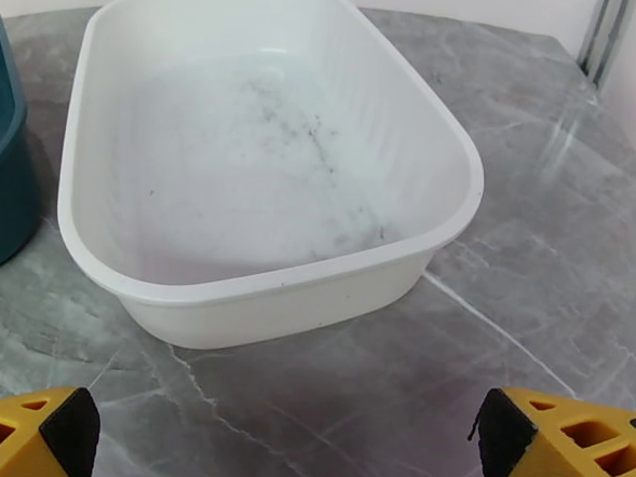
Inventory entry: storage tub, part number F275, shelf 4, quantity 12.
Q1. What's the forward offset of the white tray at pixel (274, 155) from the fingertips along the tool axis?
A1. about 18.2 centimeters

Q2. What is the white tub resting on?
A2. The white tub is on a grey surface with a marble pattern.

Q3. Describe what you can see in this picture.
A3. An empty white plastic tub with some dark smudges inside sits on a grey marble-patterned surface, with part of a dark teal object at the left edge and your yellow and black gripper fingers at the bottom corners.

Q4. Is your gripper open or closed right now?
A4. My gripper is open, with its fingers wide apart.

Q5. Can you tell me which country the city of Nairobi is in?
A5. Kenya

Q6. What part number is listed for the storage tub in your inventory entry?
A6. The part number listed is F275.

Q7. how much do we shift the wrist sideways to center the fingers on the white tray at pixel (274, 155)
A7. 0.8 centimeters to the left

